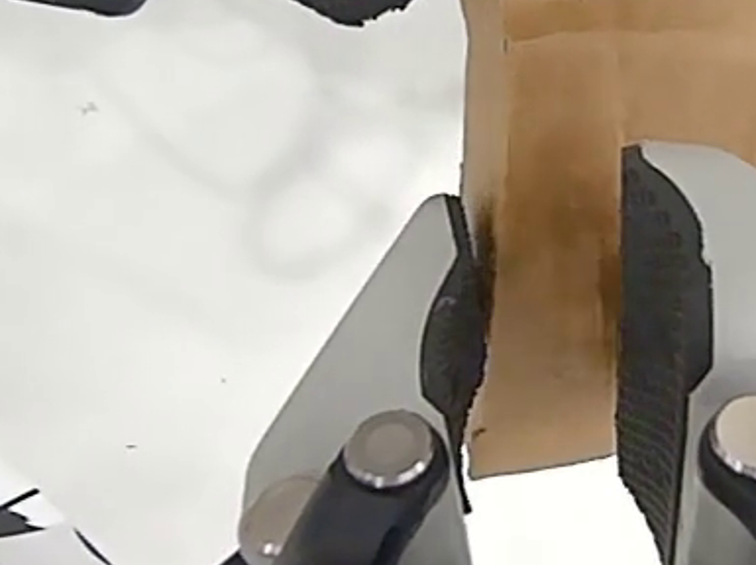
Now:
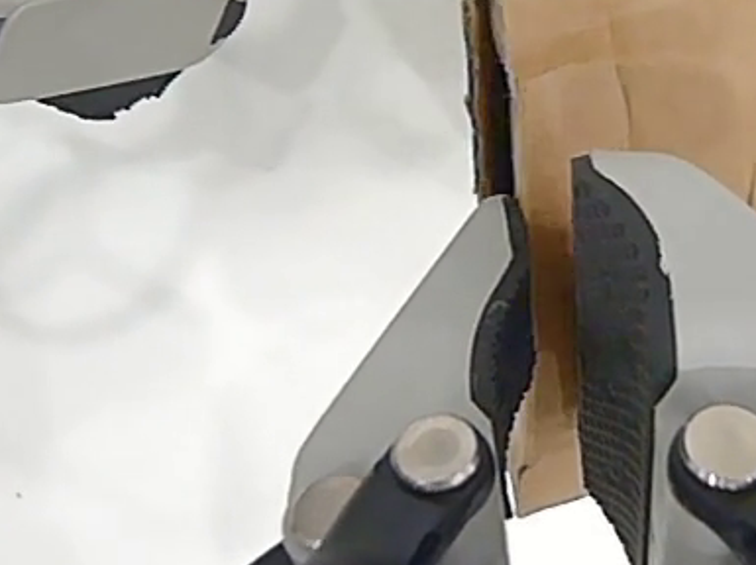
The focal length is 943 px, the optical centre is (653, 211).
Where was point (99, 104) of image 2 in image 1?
[355, 8]
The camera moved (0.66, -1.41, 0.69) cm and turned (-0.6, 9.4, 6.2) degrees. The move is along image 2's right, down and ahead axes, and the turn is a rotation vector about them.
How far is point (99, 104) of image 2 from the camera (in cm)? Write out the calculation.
In image 1: (355, 8)
Lens distortion: too large to triangulate
Depth ~ 16.7 cm
